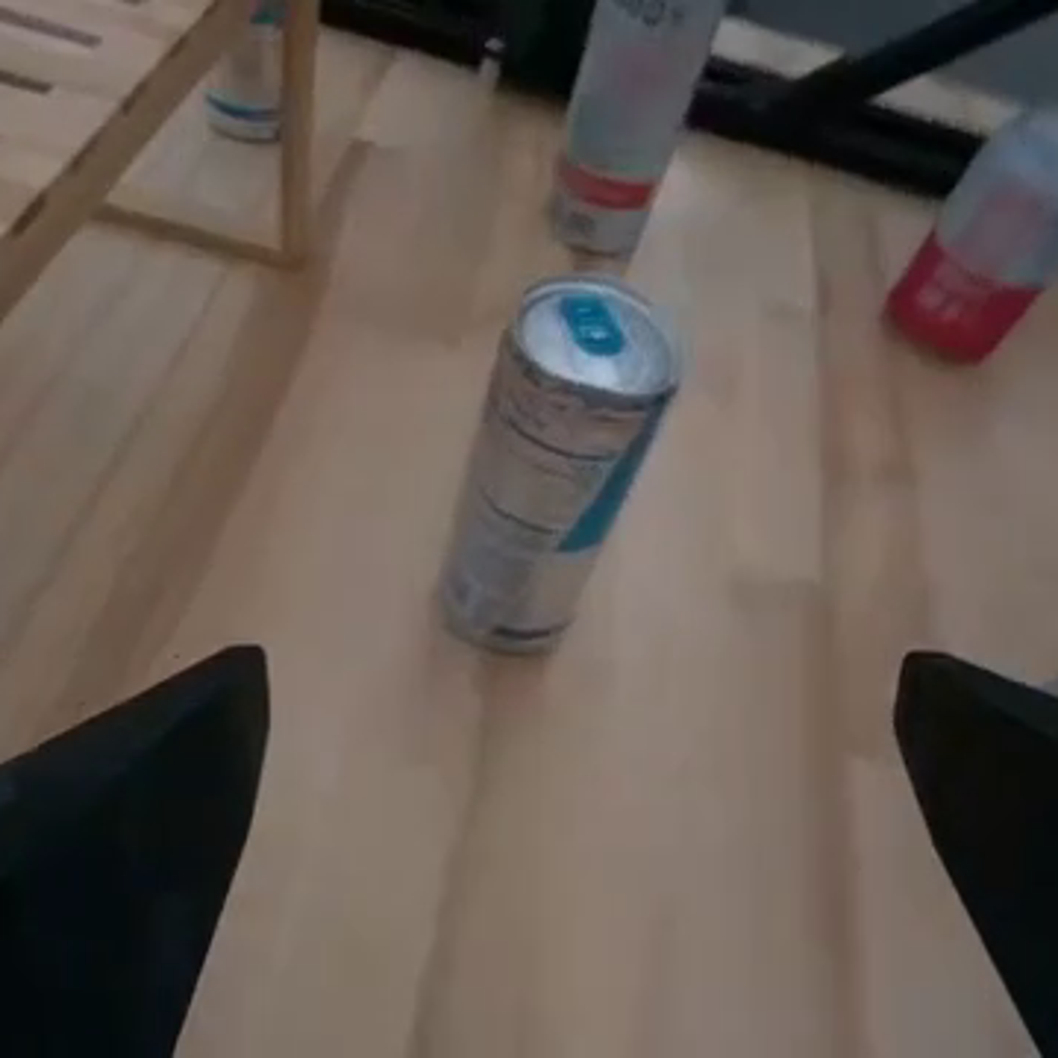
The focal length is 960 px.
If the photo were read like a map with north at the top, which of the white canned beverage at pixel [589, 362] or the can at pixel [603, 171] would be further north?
the can

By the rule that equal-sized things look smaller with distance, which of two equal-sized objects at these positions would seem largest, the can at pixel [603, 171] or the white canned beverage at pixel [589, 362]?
the white canned beverage

